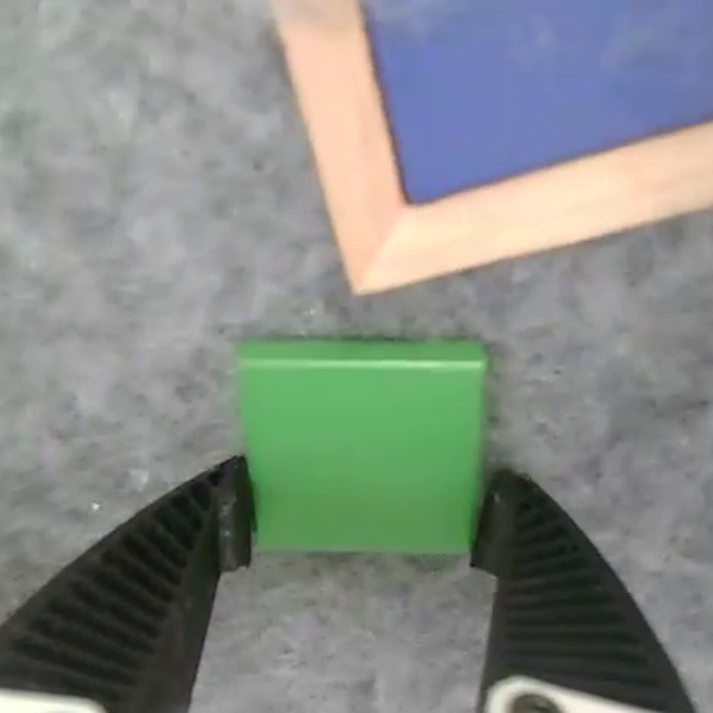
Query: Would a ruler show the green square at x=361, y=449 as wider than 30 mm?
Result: Yes.
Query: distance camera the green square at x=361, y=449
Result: It's roughly 0.119 m from the lens.
